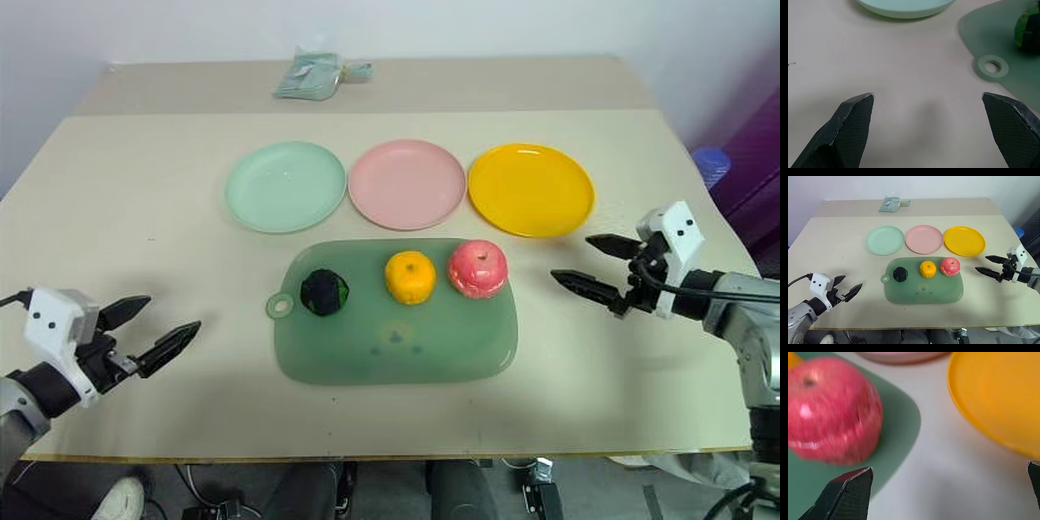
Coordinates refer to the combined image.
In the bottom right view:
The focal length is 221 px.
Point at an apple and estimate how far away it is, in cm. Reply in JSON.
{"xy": [825, 410], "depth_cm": 13.8}
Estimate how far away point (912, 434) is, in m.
0.201
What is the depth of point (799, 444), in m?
0.149
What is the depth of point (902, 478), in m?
0.178
